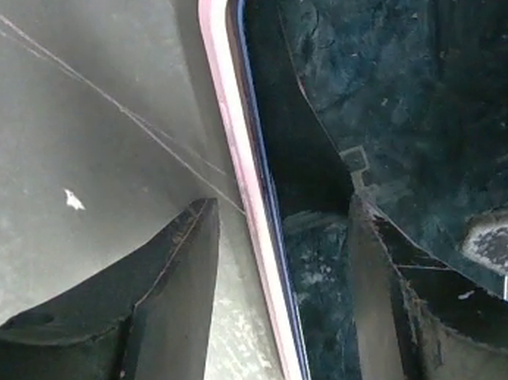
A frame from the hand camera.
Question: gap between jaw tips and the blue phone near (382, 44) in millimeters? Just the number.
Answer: 50

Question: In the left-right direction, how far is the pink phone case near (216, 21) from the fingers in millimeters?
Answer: 14 to the left

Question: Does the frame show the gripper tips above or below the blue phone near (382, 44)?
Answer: below

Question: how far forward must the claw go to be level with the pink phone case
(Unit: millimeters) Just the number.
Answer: 18

